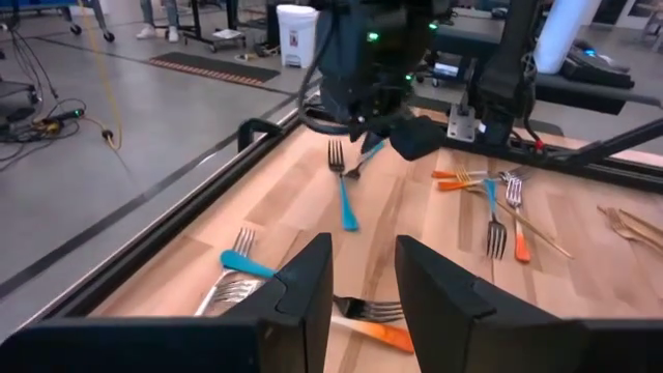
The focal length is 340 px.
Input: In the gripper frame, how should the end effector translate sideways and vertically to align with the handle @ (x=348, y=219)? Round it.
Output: It's 0.01m to the right and 0.13m down.
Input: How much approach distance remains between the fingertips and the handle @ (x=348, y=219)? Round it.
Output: It's 0.30m.
